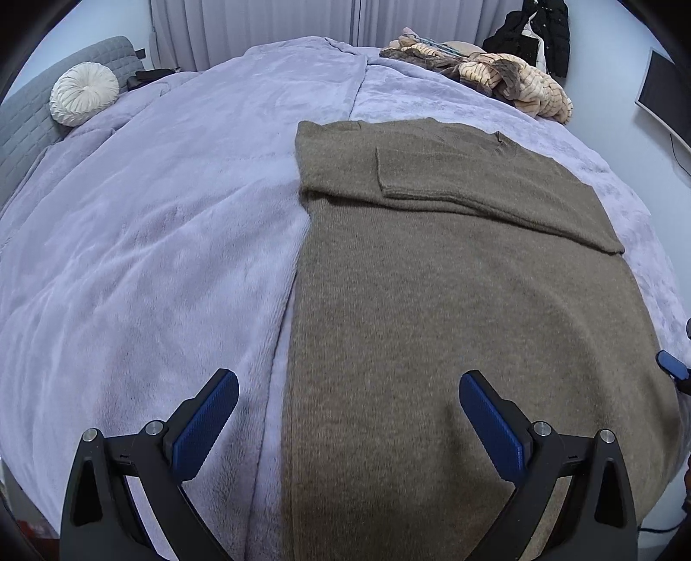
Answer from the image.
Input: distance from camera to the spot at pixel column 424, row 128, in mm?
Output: Its depth is about 303 millimeters.
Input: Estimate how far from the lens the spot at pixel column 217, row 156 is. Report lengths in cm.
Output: Around 26.0 centimeters.
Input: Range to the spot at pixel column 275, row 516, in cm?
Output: 9.5 centimeters from the camera.
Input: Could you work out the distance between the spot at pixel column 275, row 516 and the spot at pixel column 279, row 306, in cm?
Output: Roughly 12.3 centimeters in a straight line.
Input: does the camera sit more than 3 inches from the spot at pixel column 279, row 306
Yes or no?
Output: Yes.
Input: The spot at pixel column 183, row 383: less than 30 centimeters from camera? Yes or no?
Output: Yes.
